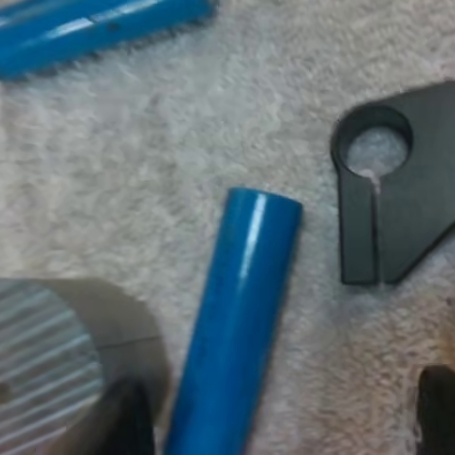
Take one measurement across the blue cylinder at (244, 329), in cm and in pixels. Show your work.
Physical size ≈ 1.7 cm
Edge pixels: (197, 318), (272, 337)
Apparent size = √((272 − 197)² + (337 − 318)²) = 77 px
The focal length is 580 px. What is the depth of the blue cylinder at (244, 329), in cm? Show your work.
Distance from the camera = focal length × physical size ÷ apparent size = 580 × 1.7 ÷ 77 = 12.8 cm
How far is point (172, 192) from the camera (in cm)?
14.8
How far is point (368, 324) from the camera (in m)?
0.130
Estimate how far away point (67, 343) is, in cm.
11.9
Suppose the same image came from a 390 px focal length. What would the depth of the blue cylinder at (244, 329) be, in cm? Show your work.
Distance from the camera = focal length × physical size ÷ apparent size = 390 × 1.7 ÷ 77 = 8.6 cm
